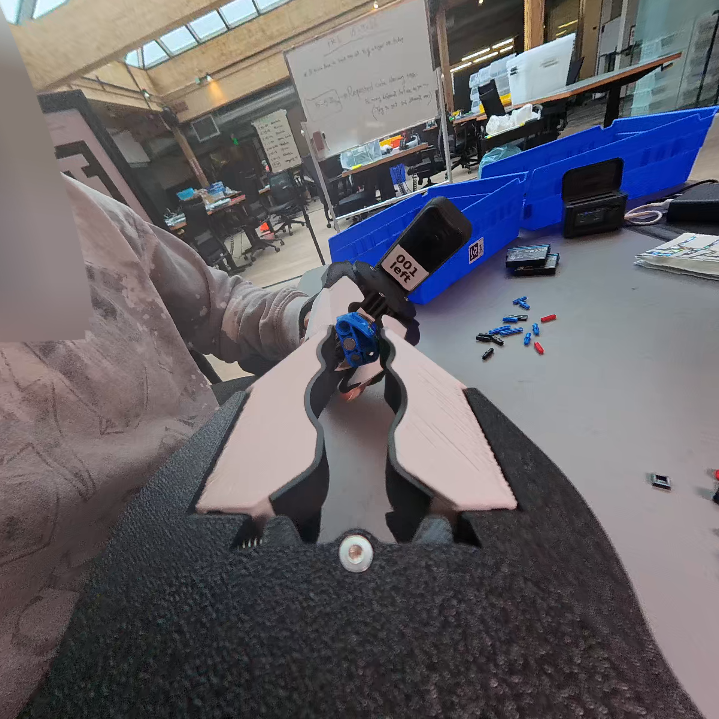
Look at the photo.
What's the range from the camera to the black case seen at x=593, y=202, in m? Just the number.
0.445

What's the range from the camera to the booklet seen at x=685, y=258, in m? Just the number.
0.328

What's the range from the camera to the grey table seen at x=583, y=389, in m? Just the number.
0.253

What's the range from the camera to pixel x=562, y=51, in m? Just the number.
3.178

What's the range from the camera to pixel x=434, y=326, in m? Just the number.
0.398

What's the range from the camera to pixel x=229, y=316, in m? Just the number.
0.407

